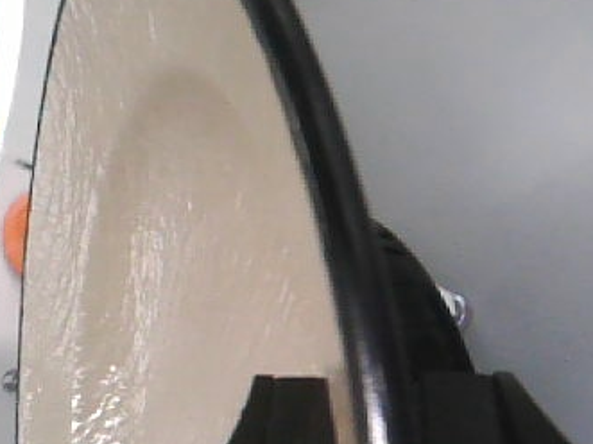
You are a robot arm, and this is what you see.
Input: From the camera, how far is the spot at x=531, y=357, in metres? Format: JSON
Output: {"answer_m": 1.338}
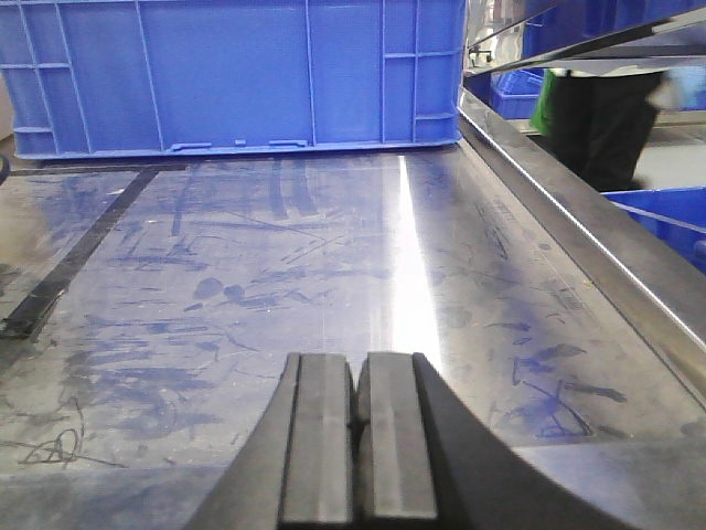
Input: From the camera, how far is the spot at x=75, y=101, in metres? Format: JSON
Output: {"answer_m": 0.488}
